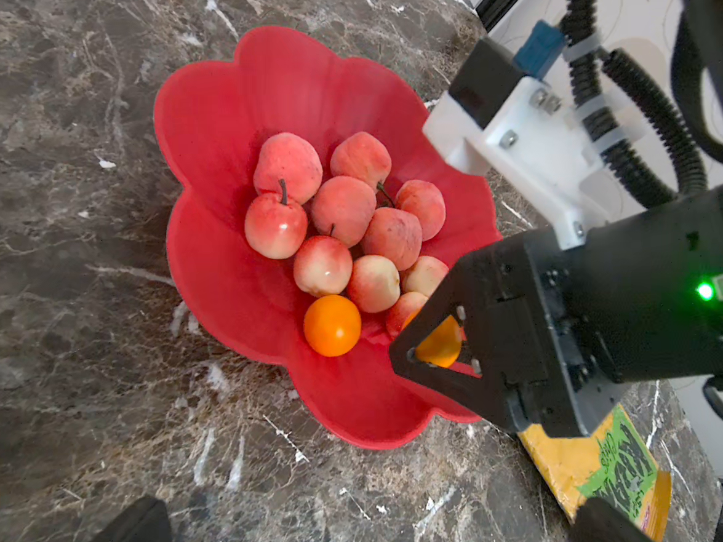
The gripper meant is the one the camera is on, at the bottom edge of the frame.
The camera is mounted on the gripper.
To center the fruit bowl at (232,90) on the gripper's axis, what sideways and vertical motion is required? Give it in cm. The gripper should go 7.7 cm to the left and 7.5 cm up.
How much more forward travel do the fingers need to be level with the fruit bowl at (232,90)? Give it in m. Approx. 0.192 m.
